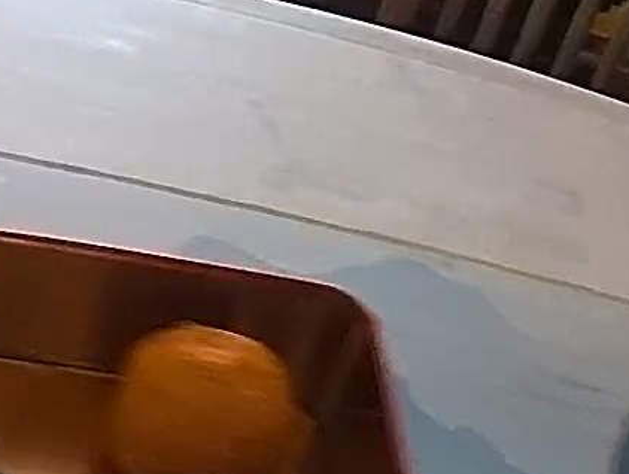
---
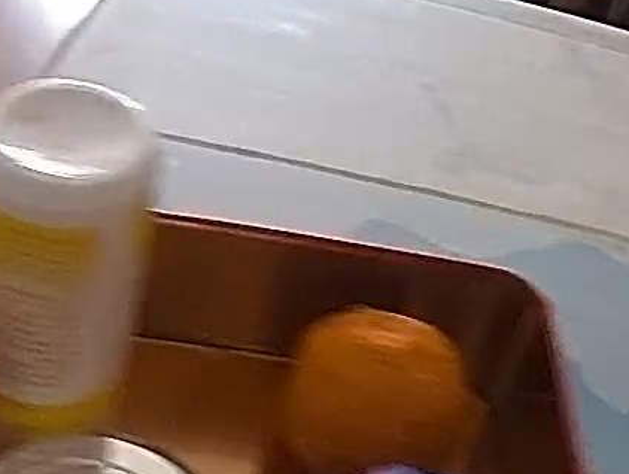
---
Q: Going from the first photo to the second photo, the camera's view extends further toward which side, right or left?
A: left
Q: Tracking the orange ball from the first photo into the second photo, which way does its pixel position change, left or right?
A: right
